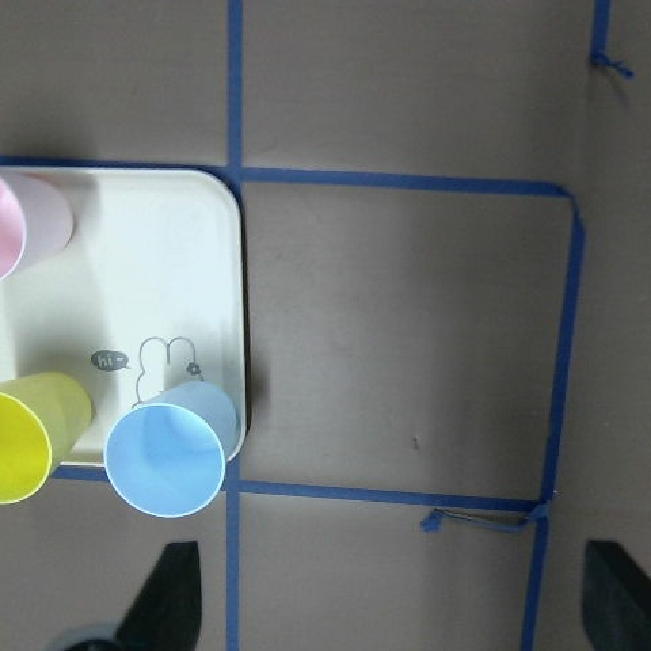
The left/right gap between the gripper fingers and the light blue IKEA cup seen at (163, 448) measures 14.9 cm to the left.
The light blue IKEA cup seen at (163, 448) lies ahead of the gripper tips, along the gripper axis, by 29.0 cm.
